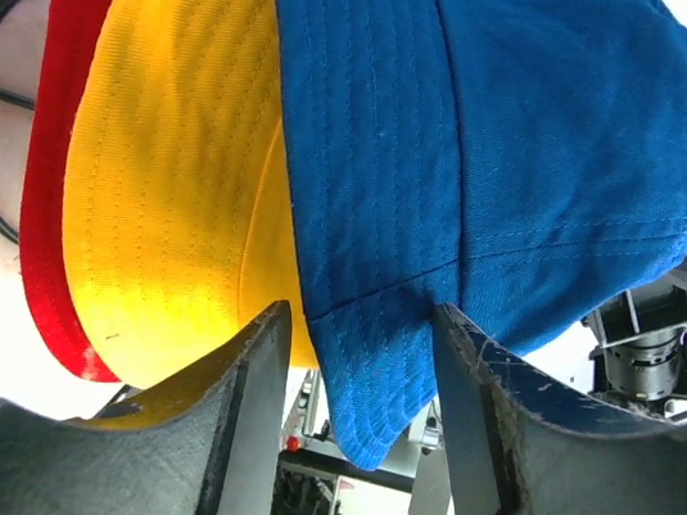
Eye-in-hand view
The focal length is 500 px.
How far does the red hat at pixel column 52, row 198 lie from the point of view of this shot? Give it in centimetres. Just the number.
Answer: 14.2
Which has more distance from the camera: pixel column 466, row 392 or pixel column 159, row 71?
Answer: pixel column 159, row 71
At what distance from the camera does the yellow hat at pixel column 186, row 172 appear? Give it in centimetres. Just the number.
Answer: 14.0
